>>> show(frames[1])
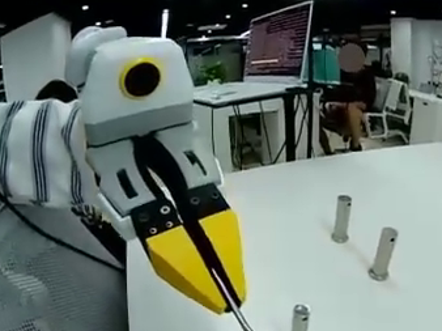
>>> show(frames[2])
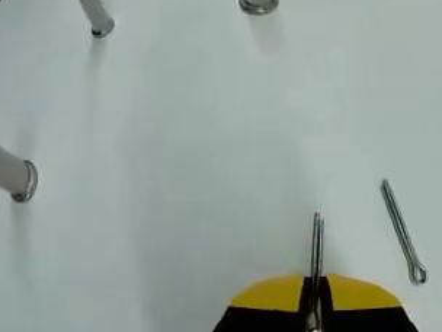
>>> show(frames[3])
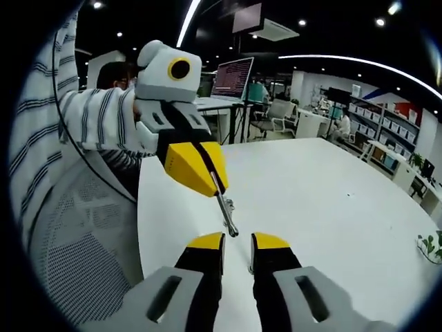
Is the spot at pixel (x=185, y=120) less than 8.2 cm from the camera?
No.
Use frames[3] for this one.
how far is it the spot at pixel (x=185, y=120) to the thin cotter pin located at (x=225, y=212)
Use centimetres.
Roughly 10.3 cm in a straight line.
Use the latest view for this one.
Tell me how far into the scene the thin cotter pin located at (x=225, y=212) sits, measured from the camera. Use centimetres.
Estimated at 10.2 cm.
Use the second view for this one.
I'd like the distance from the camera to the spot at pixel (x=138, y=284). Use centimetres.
Looks like 13.4 cm.
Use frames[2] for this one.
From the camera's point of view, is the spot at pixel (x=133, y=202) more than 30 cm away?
No.
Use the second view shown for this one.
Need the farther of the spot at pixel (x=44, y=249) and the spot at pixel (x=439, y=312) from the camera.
the spot at pixel (x=44, y=249)
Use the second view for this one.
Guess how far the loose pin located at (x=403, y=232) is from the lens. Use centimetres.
I'd estimate 12.2 cm.
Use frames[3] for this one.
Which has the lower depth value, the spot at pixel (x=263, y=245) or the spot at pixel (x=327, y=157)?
The spot at pixel (x=263, y=245) is closer to the camera.
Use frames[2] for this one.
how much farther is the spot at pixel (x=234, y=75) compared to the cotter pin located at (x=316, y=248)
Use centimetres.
Roughly 4.1 cm.
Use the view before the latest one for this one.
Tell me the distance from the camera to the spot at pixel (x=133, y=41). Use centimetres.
19.2 cm.
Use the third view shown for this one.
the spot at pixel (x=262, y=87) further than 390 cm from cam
No.
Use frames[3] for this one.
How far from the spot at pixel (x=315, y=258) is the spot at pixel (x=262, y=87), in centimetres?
About 194.1 cm apart.
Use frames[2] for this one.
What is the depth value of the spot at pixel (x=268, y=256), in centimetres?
Roughly 13.0 cm from the viewpoint.
